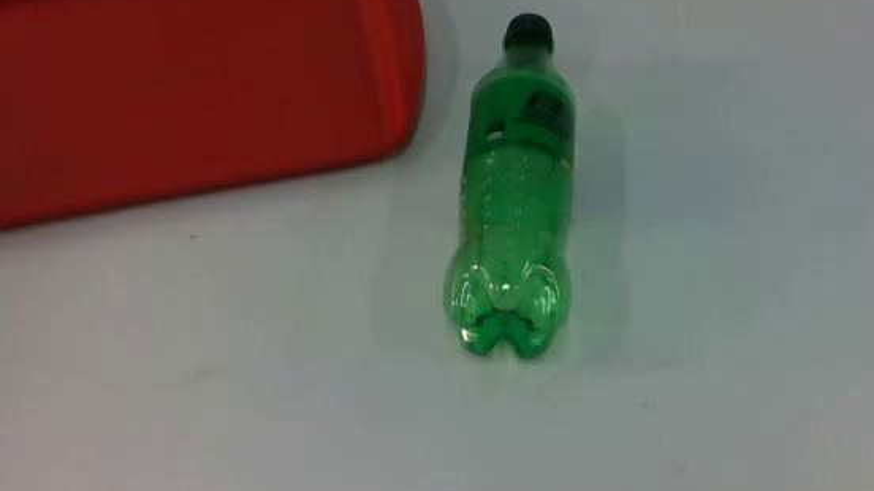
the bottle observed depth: 0.45 meters
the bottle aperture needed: 0.06 meters
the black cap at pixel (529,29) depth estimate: 0.59 meters
